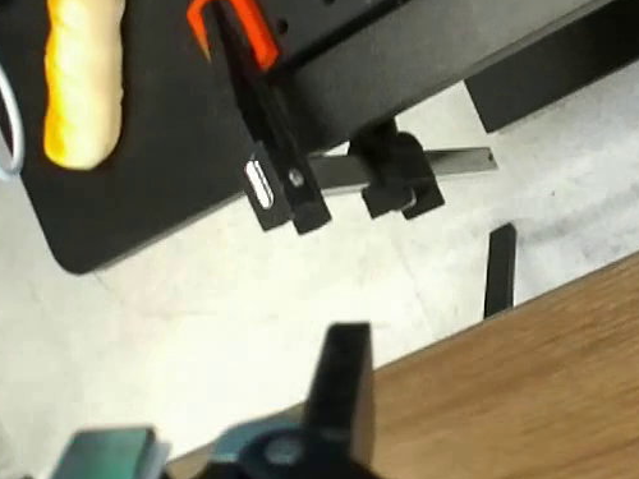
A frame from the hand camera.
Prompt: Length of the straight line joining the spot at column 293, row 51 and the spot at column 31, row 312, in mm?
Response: approx 1292 mm

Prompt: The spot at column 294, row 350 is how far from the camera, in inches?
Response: It's roughly 53.7 in from the lens.

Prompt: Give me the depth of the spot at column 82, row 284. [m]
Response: Roughly 1.547 m.

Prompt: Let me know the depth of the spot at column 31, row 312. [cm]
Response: The spot at column 31, row 312 sits about 160.4 cm away.

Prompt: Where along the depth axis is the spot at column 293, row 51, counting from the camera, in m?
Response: Roughly 0.406 m from the viewpoint.

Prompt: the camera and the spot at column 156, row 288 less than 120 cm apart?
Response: No.

